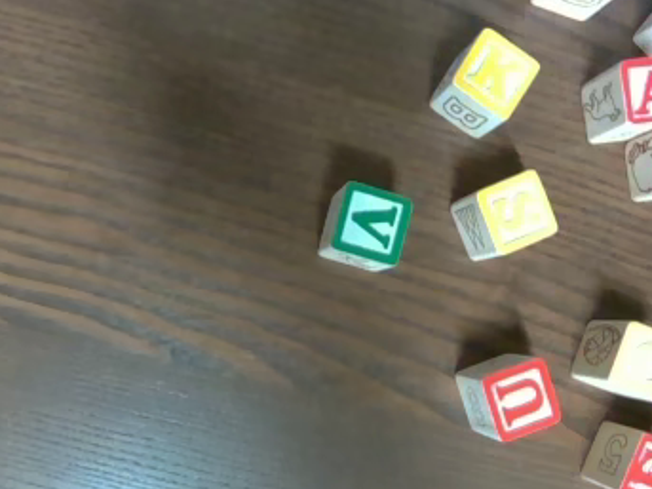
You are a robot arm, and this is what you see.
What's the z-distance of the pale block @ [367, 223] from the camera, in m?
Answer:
It's roughly 0.263 metres from the lens.
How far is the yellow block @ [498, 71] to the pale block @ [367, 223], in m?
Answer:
My estimate is 0.089 metres.
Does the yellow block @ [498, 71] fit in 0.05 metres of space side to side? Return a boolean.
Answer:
true
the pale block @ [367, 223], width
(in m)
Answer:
About 0.034 metres across.
